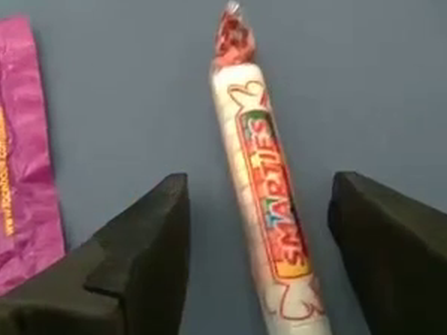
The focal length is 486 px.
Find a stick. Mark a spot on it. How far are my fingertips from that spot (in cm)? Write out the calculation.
Where the fingertips would meet: pixel (260, 200), depth ≈ 11.0 cm
Stick: pixel (265, 201), depth ≈ 9.8 cm
Forward = object depth - fingertip depth = 9.8 - 11.0 = -1.2 cm
Right of the fingertips ≈ 0.0 cm
Down from the fingertips ≈ -0.2 cm
Straight-line distance = √(forward² + right² + down²) = √((-1.2)² + 0.0² + (-0.2)²) = 1.2 cm
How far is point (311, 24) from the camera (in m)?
0.124
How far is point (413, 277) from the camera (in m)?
0.071
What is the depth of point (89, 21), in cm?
13.1
